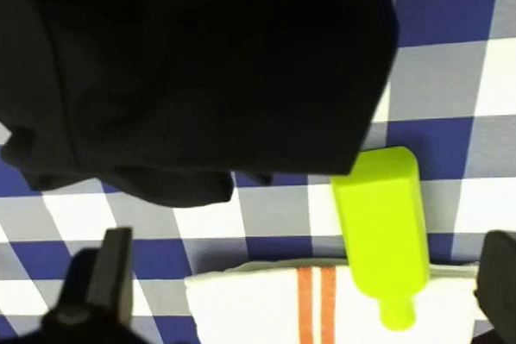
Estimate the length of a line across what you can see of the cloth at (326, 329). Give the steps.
True span: about 18.1 cm
Endpoints: (198, 334), (473, 325)
Apparent span = sqrt((473 - 198)^2 + (334 - 325)^2) = 275 px
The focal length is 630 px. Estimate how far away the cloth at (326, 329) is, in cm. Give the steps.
Depth = focal length * true span / apparent span = 630 * 18.1 / 275 = 41.5 cm
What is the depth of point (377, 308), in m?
0.400
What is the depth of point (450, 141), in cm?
32.4
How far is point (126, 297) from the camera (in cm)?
13.2
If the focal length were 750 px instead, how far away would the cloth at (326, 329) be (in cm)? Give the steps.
Depth = focal length * true span / apparent span = 750 * 18.1 / 275 = 49.4 cm
